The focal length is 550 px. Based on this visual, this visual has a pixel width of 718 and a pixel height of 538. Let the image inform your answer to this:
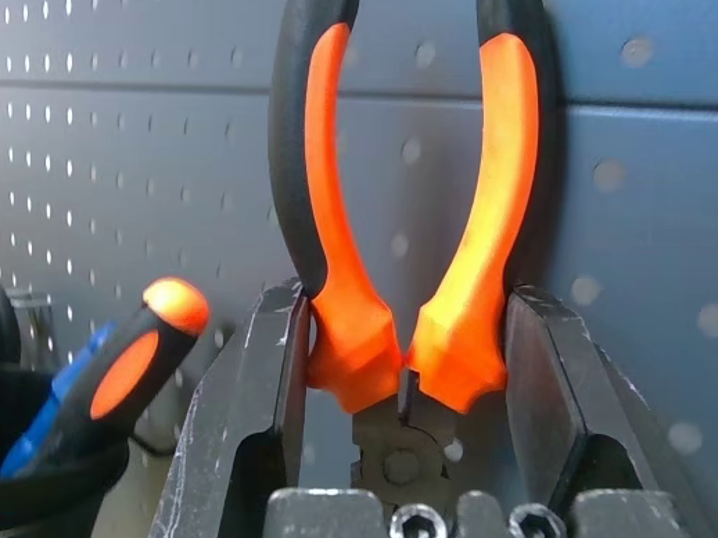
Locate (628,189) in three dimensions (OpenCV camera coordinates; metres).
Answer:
(0.056, -0.017, 0.113)

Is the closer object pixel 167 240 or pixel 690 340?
pixel 690 340

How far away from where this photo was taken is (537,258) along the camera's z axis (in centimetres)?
12.7

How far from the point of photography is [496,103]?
0.125 meters

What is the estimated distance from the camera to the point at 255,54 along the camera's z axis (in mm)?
180

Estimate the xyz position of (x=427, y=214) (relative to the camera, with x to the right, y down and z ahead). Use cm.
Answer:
(1.8, -1.5, 14.5)

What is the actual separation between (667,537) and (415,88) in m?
0.114

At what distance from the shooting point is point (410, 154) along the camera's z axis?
14.7 cm

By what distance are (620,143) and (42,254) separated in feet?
0.960

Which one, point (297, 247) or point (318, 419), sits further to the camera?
point (318, 419)

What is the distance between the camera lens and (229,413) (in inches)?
3.61

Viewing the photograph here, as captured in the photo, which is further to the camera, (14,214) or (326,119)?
(14,214)

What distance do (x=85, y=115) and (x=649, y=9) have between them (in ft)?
0.779

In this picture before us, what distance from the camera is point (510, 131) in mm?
123

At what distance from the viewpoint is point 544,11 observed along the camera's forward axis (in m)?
0.118

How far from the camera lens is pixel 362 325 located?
12.5cm

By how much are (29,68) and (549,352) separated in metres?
0.307

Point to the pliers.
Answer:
(477,247)
